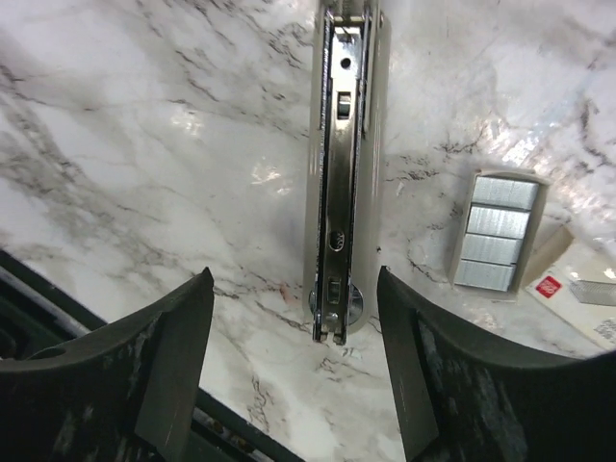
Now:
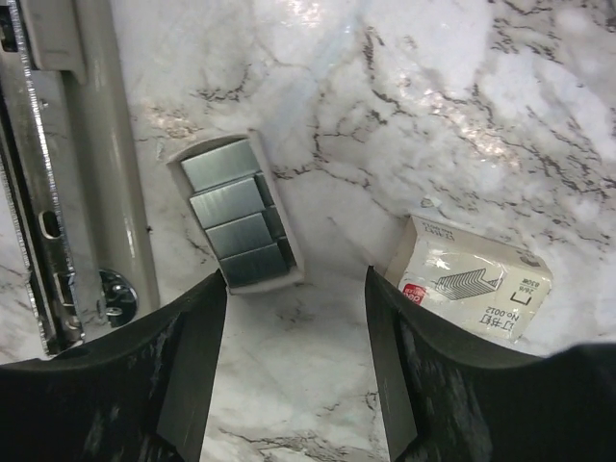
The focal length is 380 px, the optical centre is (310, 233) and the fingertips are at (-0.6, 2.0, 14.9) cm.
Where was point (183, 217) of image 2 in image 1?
[408, 240]
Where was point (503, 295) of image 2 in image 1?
out of view
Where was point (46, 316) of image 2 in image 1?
[321, 310]
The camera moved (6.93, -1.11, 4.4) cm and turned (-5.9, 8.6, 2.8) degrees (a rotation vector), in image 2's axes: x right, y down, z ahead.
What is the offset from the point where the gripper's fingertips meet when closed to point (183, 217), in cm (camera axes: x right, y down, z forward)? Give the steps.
In image 1: (408, 240)
Lens distortion: small
With the camera's turn undone = (408, 240) rotated by (5.9, -8.6, -2.8) degrees = (349, 198)
Disparity in x = 349 - 183 = 166 px
Pixels from centre = 349 - 310 = 39 px
Depth = (focal length × move right - pixels from centre × move ahead) / disparity = (380 × 6.93 - 39 × 4.4) / 166 = (2633.4 - 171.6) / 166 = 2461.8 / 166 = 14.8 cm
Right of the camera = (x - centre x) × depth / focal length = (183 - 310) × 14.8 / 380 = -4.9 cm
Down from the camera = (y - centre y) × depth / focal length = (217 - 233) × 14.8 / 380 = -0.6 cm
Offset = (right, down, depth) - fingertips = (-4.9, -0.6, 14.8) - (-0.6, 2.0, 14.9) = (-4.3, -2.6, -0.1) cm
If I closed now, would that point be between the fingertips? no
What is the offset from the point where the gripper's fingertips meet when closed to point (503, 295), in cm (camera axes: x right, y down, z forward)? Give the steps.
In image 1: out of view, so can't triangulate
Depth ≈ 13.4 cm
Right of the camera = (x - centre x) × depth / focal length = (503 - 310) × 13.4 / 380 = 6.8 cm
Down from the camera = (y - centre y) × depth / focal length = (295 - 233) × 13.4 / 380 = 2.2 cm
Offset = (right, down, depth) - fingertips = (6.8, 2.2, 13.4) - (-0.6, 2.0, 14.9) = (7.4, 0.2, -1.5) cm
If I closed now, would that point be between the fingertips? no
